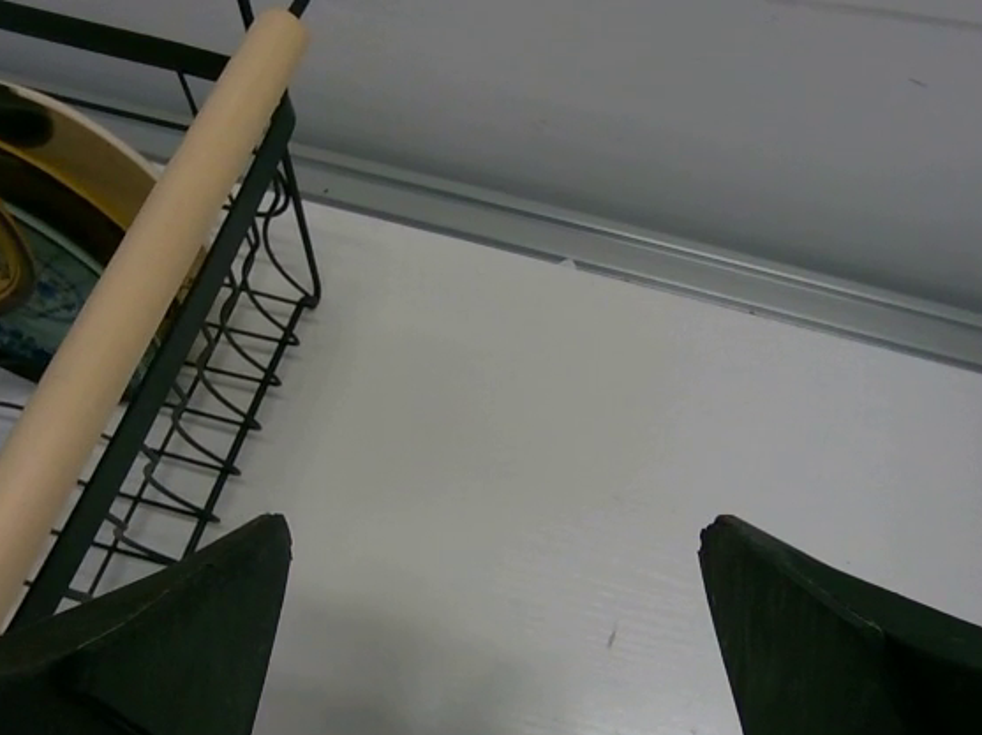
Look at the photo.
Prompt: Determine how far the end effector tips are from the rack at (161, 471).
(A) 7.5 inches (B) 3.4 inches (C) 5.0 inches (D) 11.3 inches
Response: D

